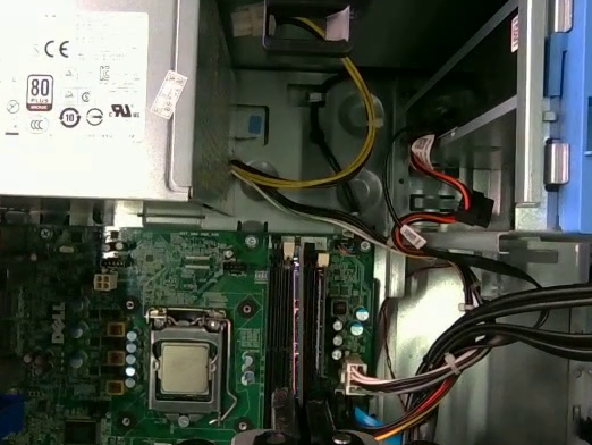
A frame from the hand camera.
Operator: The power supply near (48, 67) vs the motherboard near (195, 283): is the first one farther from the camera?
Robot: No.
